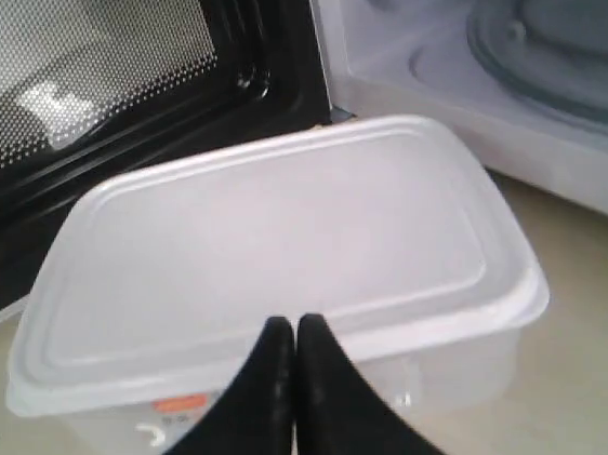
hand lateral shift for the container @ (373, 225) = right: 0.031 m
